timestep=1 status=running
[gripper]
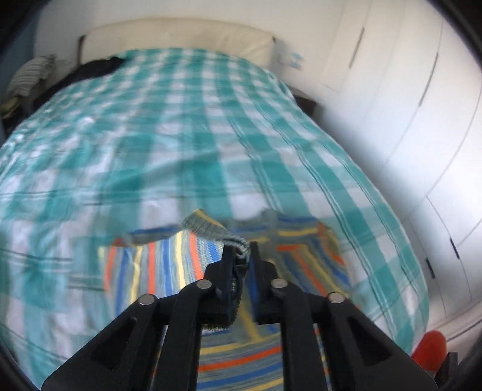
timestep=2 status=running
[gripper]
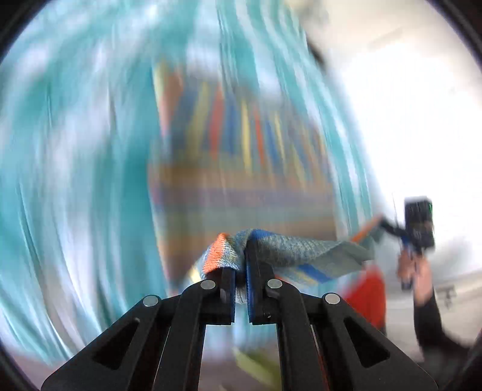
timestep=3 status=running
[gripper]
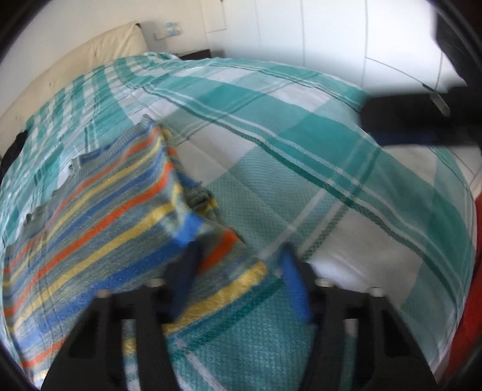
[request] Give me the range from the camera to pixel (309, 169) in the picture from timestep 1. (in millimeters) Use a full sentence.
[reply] Relative to the camera, pixel (309, 169) in the picture from timestep 1 sits at a depth of 494 mm.
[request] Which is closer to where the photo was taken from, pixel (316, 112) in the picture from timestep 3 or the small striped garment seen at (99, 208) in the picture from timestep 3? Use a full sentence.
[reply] Of pixel (316, 112) in the picture from timestep 3 and the small striped garment seen at (99, 208) in the picture from timestep 3, nearest the camera position is the small striped garment seen at (99, 208) in the picture from timestep 3.
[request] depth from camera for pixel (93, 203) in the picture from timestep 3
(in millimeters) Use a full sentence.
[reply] The estimated depth of pixel (93, 203) in the picture from timestep 3 from the camera is 146 mm.
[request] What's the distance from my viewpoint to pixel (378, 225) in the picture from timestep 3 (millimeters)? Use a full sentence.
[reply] Pixel (378, 225) in the picture from timestep 3 lies at roughly 107 mm from the camera.
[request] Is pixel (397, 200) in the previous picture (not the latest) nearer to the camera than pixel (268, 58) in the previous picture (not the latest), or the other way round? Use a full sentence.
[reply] Out of pixel (268, 58) in the previous picture (not the latest) and pixel (397, 200) in the previous picture (not the latest), closest to the camera is pixel (268, 58) in the previous picture (not the latest).
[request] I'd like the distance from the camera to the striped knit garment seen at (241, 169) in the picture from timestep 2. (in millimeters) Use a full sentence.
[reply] Along the camera's viewing axis, the striped knit garment seen at (241, 169) in the picture from timestep 2 is 241 mm out.
